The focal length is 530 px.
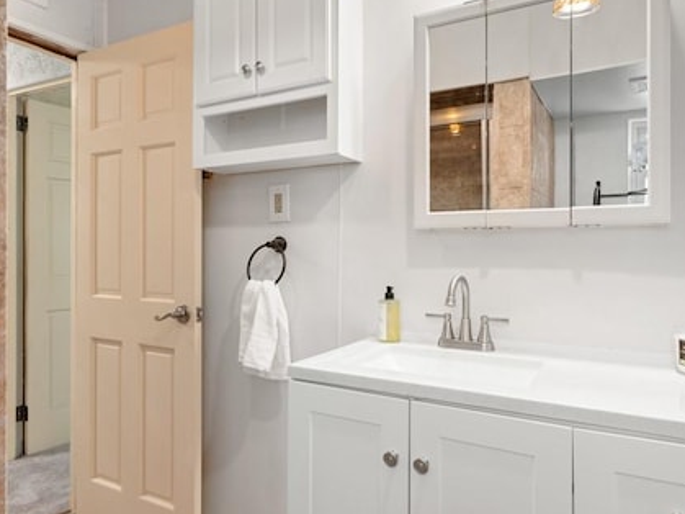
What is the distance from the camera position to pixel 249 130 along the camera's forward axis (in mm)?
2099

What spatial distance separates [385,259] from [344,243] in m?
0.17

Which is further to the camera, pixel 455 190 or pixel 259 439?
pixel 259 439

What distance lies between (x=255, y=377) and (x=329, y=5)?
1392 mm

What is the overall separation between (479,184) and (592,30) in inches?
20.3

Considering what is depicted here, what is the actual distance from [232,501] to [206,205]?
4.00 ft

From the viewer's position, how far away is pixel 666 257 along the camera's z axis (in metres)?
1.42

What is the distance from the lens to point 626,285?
1.46m

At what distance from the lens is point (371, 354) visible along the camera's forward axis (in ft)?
5.30

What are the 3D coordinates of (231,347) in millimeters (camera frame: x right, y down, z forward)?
(-459, 373, 2178)

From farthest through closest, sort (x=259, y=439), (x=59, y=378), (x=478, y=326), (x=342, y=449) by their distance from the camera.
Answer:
(x=59, y=378), (x=259, y=439), (x=478, y=326), (x=342, y=449)

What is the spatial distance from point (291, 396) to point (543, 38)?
49.1 inches

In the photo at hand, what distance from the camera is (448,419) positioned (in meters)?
1.21

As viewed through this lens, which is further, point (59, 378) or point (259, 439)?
point (59, 378)

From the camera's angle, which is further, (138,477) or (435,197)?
(138,477)

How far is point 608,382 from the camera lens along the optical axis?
51.0 inches

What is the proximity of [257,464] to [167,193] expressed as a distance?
1.14m

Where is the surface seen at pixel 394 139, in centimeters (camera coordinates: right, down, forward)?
(18, -40, 181)

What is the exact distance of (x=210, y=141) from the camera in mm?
2010

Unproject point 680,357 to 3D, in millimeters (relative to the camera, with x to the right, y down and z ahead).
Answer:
(853, 253, 1331)

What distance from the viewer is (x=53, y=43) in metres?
2.33

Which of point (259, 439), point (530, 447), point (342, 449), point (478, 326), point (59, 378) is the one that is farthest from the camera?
point (59, 378)

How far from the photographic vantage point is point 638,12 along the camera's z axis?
54.9 inches
